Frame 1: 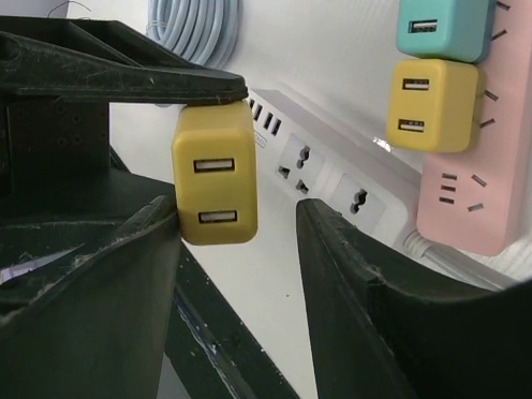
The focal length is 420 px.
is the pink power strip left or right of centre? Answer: Right.
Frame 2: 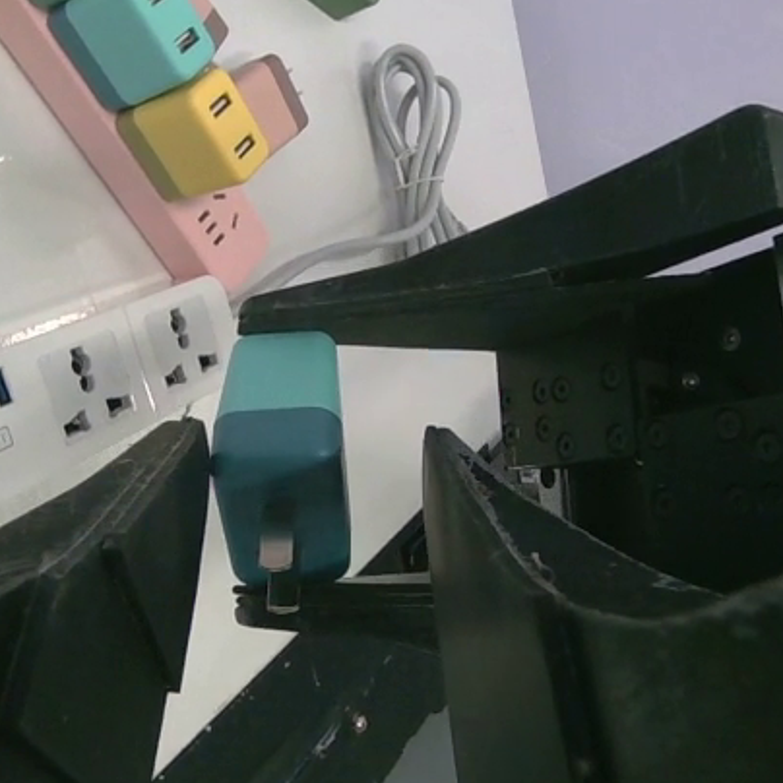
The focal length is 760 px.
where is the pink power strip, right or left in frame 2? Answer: Left.
